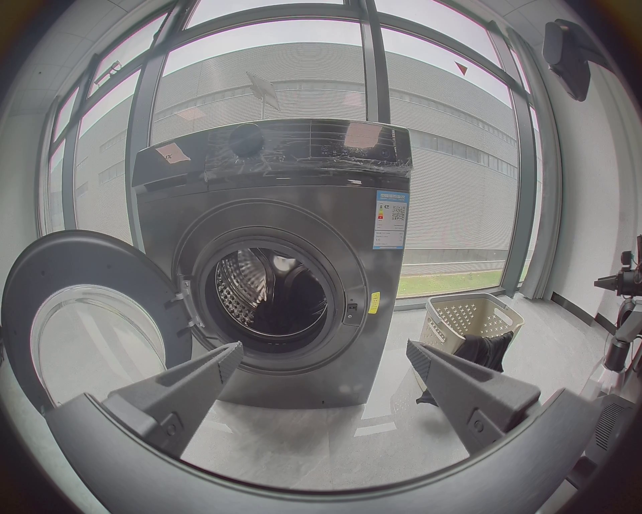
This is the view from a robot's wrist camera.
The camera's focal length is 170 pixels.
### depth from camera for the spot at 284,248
0.321 metres

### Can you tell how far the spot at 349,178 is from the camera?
0.281 metres

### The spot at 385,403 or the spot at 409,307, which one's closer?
the spot at 385,403

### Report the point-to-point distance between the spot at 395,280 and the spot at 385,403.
0.546 metres

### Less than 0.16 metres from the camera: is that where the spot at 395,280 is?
no

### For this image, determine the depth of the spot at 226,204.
0.289 metres

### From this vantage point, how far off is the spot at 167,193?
0.269 metres

